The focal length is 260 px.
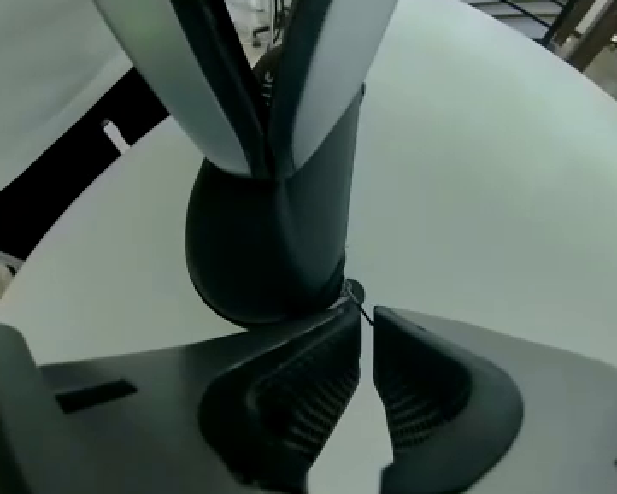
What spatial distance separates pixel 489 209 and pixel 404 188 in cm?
6.3

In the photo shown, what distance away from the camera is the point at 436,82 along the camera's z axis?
0.178m

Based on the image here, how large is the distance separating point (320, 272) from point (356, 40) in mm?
78

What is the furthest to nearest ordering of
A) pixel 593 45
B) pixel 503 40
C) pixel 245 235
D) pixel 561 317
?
pixel 593 45, pixel 503 40, pixel 561 317, pixel 245 235

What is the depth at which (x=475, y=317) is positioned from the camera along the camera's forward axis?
0.423 feet

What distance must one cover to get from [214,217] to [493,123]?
22.1cm

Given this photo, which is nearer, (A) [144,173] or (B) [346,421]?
(B) [346,421]

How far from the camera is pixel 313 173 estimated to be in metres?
0.091

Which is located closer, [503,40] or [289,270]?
[289,270]

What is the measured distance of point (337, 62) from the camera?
56 millimetres

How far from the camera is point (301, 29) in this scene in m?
0.049

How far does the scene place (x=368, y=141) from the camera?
16.4cm

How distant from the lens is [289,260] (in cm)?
9.2

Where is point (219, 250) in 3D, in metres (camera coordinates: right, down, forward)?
(-0.031, 0.002, 0.094)

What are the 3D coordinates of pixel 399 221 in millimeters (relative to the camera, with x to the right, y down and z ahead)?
(54, -14, 148)

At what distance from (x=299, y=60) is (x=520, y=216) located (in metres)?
0.177

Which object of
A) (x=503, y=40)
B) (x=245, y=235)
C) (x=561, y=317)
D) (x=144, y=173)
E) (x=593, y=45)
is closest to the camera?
(x=245, y=235)

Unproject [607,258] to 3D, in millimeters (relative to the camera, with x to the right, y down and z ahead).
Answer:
(231, 27, 124)

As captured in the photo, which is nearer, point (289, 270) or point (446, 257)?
point (289, 270)

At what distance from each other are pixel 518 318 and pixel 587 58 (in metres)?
2.094

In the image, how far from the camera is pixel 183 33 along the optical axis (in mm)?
51

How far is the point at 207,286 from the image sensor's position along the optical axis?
99 mm

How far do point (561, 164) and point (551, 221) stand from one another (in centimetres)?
6.9
